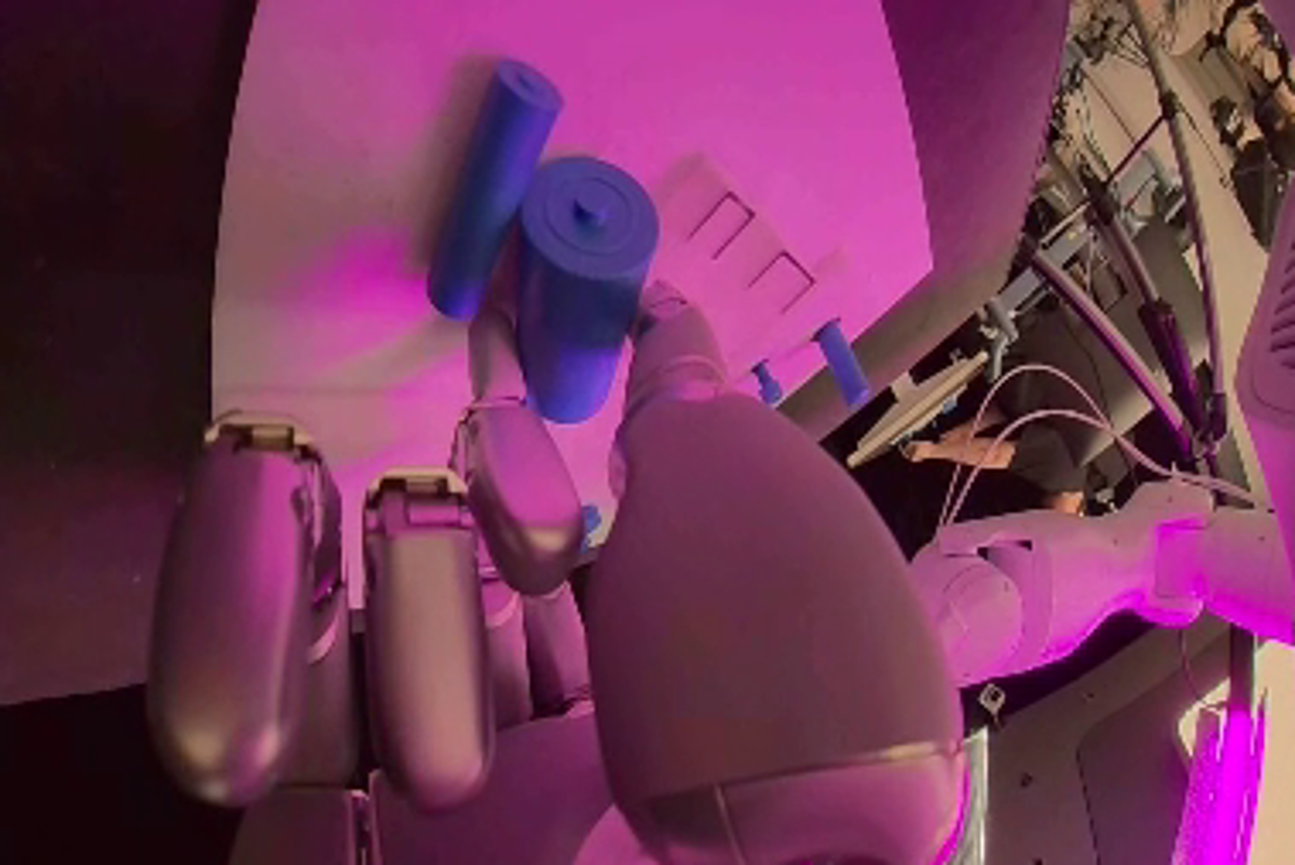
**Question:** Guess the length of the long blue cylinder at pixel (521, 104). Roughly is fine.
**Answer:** 5 centimeters

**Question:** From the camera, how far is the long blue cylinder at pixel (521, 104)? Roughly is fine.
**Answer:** 8 centimeters

